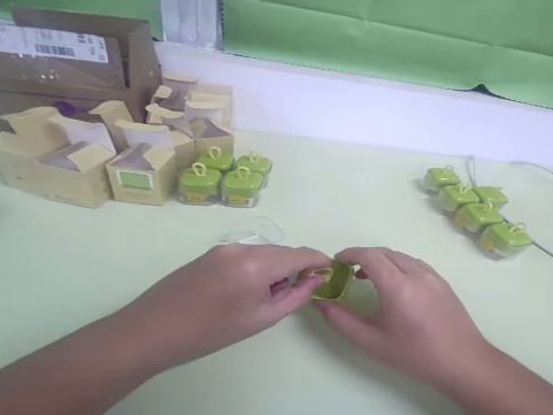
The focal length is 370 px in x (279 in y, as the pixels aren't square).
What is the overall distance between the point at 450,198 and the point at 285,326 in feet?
1.00

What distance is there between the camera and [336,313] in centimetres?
29.7

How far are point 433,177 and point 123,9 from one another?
0.59 m

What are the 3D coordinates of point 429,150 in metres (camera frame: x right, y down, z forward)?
(0.281, -0.138, 0.632)

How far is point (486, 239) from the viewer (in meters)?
0.42

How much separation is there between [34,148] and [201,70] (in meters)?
0.31

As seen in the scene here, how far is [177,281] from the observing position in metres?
0.26

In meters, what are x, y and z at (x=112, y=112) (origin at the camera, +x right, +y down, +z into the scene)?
(-0.180, -0.143, 0.443)

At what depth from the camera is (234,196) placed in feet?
1.51

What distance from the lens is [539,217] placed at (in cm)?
51.2

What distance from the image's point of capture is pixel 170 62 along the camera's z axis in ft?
2.04

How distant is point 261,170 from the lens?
48.2cm

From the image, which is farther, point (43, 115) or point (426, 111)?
point (426, 111)

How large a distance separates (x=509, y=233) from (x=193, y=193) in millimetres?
380

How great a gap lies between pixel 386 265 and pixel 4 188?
44.0 centimetres

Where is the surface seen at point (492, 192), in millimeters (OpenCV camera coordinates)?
(303, -25, 474)

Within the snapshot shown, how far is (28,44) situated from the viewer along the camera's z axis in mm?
429

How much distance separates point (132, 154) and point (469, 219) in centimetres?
42.2

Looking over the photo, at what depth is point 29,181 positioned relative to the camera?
1.508 ft
